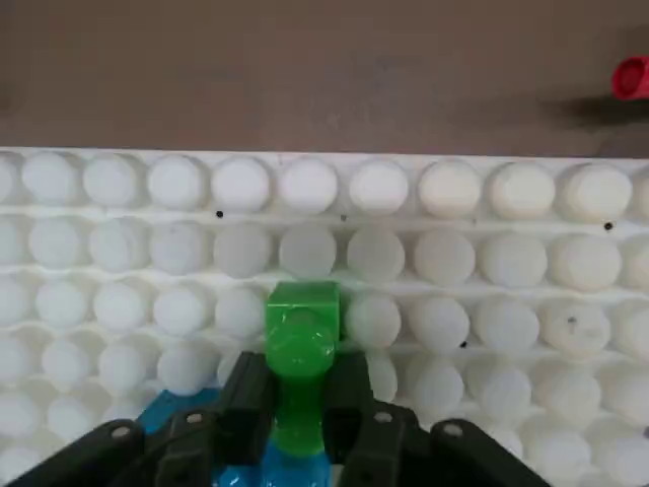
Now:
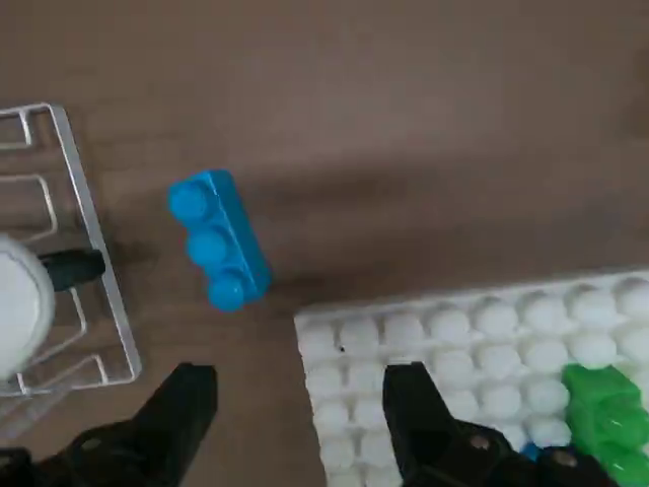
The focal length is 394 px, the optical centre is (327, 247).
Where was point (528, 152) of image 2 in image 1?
out of view
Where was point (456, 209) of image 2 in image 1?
[180, 40]
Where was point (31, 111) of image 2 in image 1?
out of view
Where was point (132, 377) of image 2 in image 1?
out of view
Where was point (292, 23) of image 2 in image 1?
out of view
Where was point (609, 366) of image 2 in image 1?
[328, 283]
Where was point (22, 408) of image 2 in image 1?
out of view
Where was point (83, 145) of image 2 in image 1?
out of view
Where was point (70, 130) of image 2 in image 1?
out of view
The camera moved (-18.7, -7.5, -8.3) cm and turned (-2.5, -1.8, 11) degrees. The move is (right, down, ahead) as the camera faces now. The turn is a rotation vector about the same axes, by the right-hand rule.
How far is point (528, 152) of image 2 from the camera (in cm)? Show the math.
In image 1: out of view, so can't triangulate
Depth ≈ 27.6 cm
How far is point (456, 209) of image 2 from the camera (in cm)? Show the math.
In image 1: (180, 40)
Lens distortion: small
Without the rotation = (180, 40) rotated by (2.5, 1.8, -11) degrees = (152, 52)
Shift in x = 152 − 456 = -304 px
Pixels from centre = 152 − 327 = -175 px
Depth = (focal length × move right − pixels from centre × move ahead) ÷ shift = (394 × (-18.7) − (-175) × (-8.3)) ÷ (-304) = (-7367.8 − 1452.5) ÷ (-304) = -8820.3 ÷ (-304) = 29.0 cm
